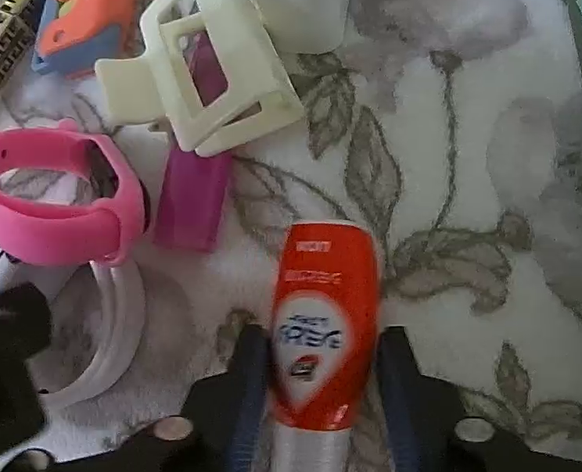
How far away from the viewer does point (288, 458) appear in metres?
0.115

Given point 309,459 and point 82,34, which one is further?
point 82,34

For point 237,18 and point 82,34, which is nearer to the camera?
point 237,18

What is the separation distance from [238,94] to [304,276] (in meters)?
0.049

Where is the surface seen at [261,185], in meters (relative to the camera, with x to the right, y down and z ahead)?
(-0.009, -0.015, 0.148)

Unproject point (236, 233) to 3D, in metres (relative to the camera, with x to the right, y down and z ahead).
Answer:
(-0.017, -0.001, 0.146)

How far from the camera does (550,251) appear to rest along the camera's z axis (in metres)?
0.128

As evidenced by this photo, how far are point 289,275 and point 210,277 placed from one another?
37 mm

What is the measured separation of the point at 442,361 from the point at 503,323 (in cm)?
2.1

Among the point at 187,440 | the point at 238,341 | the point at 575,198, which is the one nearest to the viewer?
the point at 187,440

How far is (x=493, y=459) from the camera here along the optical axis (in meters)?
0.068

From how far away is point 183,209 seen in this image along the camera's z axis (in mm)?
141

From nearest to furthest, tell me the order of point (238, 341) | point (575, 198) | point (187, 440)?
1. point (187, 440)
2. point (238, 341)
3. point (575, 198)

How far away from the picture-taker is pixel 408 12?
15.3 centimetres

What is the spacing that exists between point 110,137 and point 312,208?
7.8cm

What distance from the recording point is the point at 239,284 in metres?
0.142

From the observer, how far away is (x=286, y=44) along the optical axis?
0.153 m

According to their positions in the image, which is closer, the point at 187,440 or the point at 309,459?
the point at 187,440

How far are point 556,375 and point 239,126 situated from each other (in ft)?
0.388

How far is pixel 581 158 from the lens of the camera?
0.132 m

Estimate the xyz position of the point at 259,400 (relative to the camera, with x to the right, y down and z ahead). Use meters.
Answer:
(-0.007, 0.036, 0.101)

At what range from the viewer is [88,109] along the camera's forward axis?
16.6cm

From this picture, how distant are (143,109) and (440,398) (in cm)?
10.8
